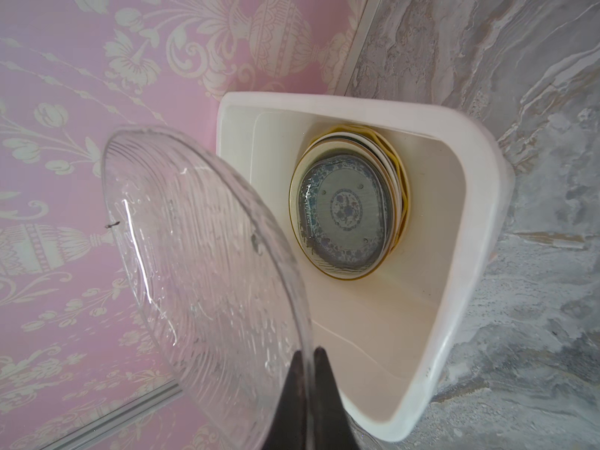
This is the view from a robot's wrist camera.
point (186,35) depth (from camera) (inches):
11
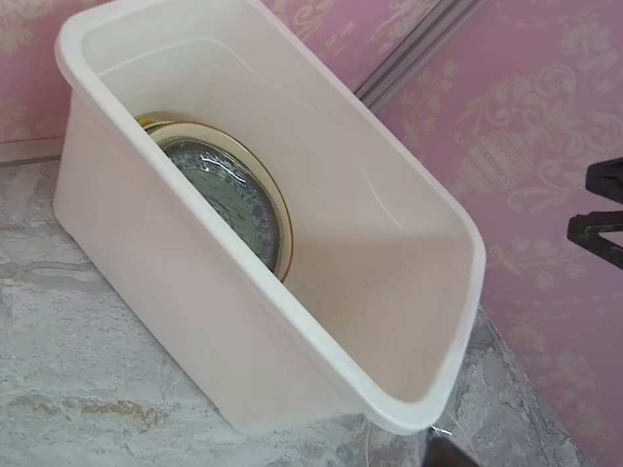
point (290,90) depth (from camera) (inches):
17
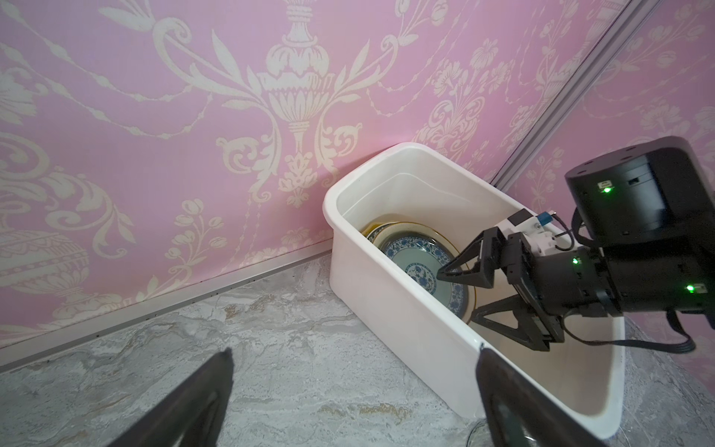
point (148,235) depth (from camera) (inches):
12
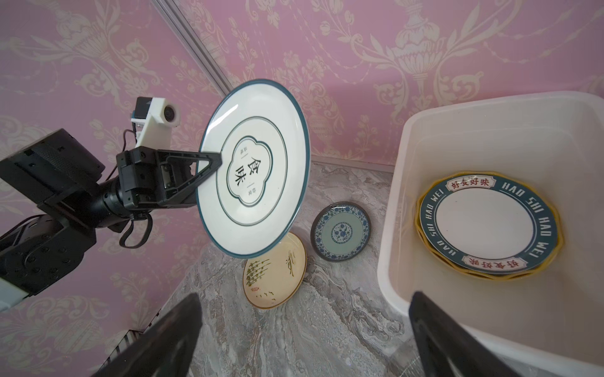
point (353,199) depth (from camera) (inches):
22
